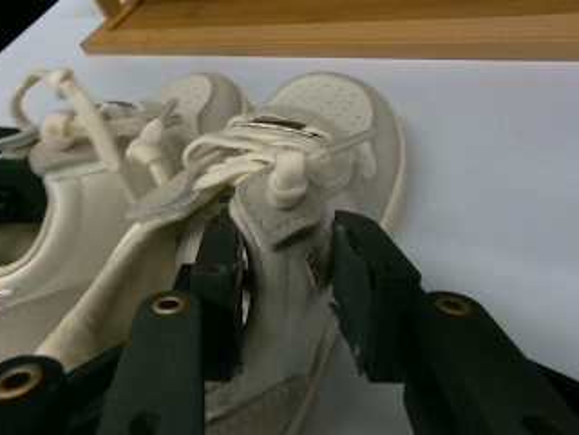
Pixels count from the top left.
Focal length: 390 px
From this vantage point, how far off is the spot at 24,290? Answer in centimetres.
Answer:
10.7
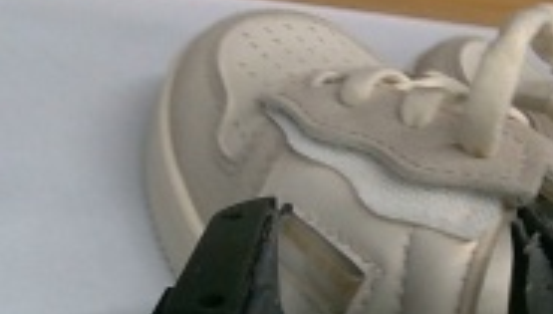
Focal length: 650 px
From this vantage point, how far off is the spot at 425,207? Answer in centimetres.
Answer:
9.9
